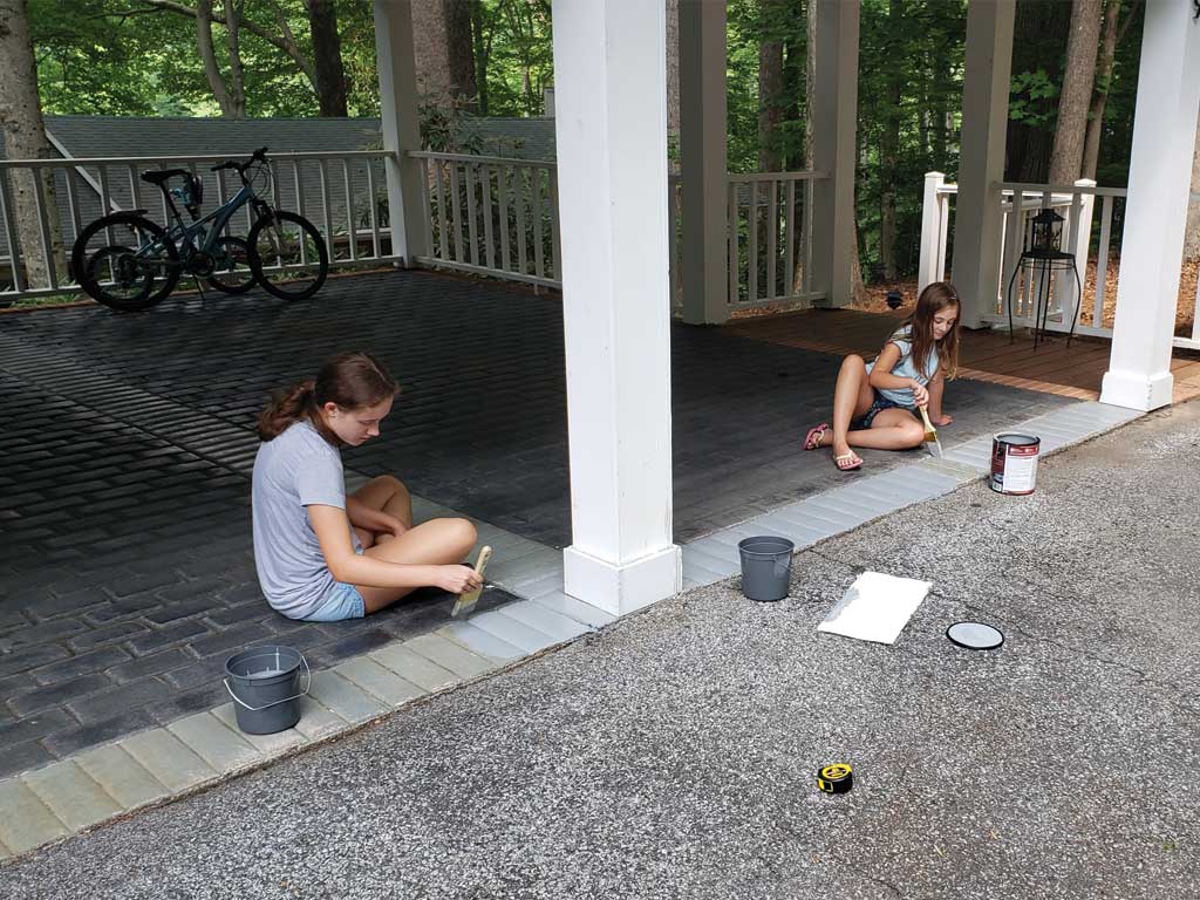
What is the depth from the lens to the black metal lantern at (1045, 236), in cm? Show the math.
Edges: (1045, 208), (1045, 259)
Actual span parallel to the image plane ~ 30.2 cm
Span in the image = 259 - 208 = 51 px
Focal length ~ 1100 px
Distance = focal length * actual span / span in the image = 1100 * 30.2 / 51 = 651.4 cm
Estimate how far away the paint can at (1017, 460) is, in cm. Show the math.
Edges: (1014, 432), (1014, 495)
Actual span parallel to the image plane ~ 23.6 cm
Span in the image = 495 - 432 = 63 px
Distance = focal length * actual span / span in the image = 1100 * 23.6 / 63 = 412.1 cm
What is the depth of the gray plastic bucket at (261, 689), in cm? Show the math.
Edges: (266, 644), (266, 735)
Actual span parallel to the image plane ~ 20.7 cm
Span in the image = 735 - 644 = 91 px
Distance = focal length * actual span / span in the image = 1100 * 20.7 / 91 = 250.2 cm
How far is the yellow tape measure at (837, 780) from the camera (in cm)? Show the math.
Edges: (816, 778), (853, 778)
Actual span parallel to the image plane ~ 7.7 cm
Span in the image = 853 - 816 = 37 px
Distance = focal length * actual span / span in the image = 1100 * 7.7 / 37 = 228.9 cm
